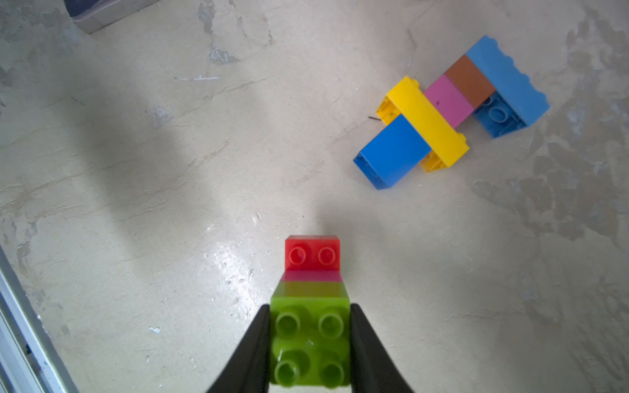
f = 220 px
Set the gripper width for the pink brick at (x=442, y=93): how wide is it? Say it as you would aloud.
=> Two centimetres.
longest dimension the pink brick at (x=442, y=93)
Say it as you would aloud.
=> Three centimetres.
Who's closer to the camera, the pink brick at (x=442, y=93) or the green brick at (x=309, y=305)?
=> The green brick.
